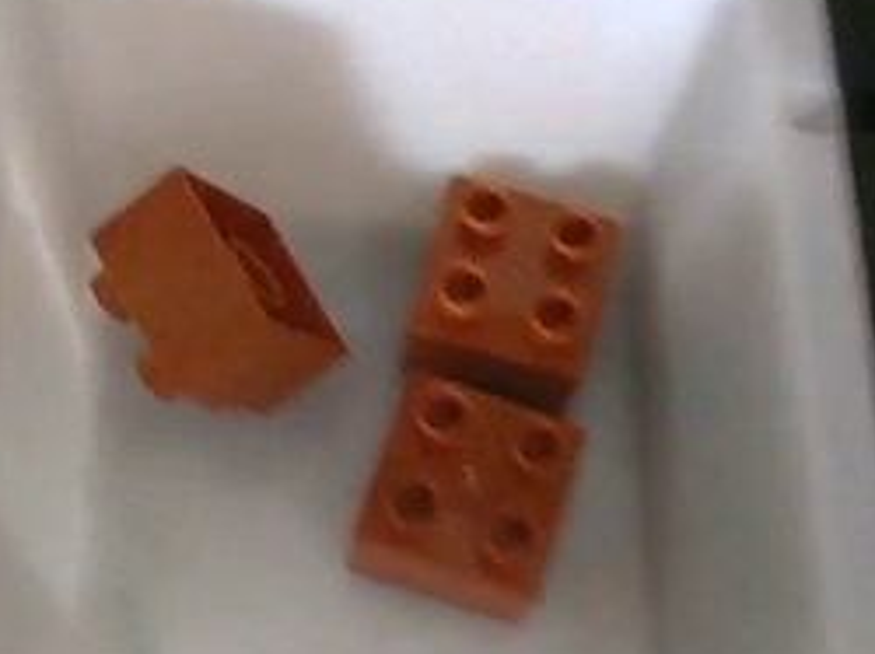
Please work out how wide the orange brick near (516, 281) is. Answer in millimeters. 30
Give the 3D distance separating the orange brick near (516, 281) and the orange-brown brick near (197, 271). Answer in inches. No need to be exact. 2
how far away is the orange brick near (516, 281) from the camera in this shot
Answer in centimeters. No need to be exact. 23
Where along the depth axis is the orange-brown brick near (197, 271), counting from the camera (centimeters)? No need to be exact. 21
